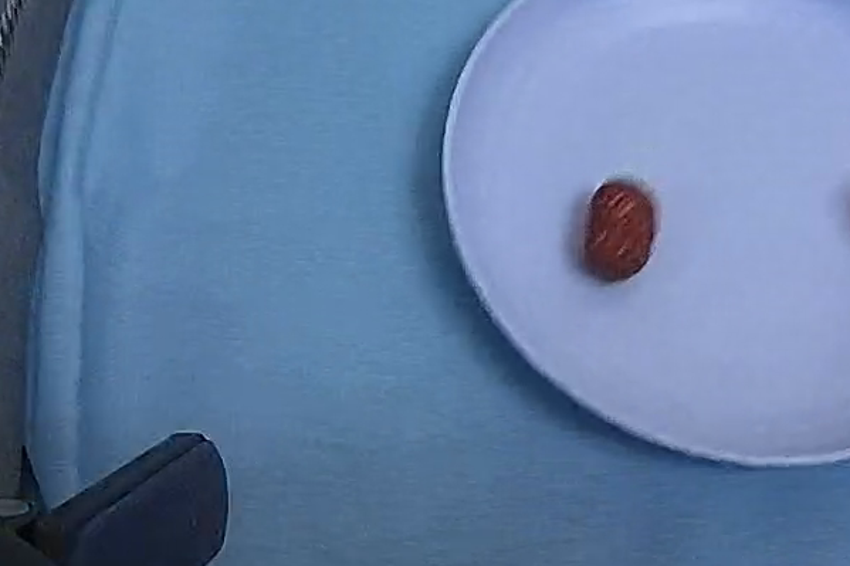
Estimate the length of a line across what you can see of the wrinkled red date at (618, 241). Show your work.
Actual size ≈ 3.1 cm
Edges: (614, 281), (625, 181)
Apparent size = sqrt((625 - 614)^2 + (281 - 181)^2) = 101 px
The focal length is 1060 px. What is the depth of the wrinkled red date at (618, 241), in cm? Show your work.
Distance = focal length * actual size / apparent size = 1060 * 3.1 / 101 = 32.5 cm
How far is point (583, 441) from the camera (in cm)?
30.8
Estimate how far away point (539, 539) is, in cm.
29.3
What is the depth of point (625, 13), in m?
0.378
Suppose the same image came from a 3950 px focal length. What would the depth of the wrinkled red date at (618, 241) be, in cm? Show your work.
Distance = focal length * actual size / apparent size = 3950 * 3.1 / 101 = 121.2 cm
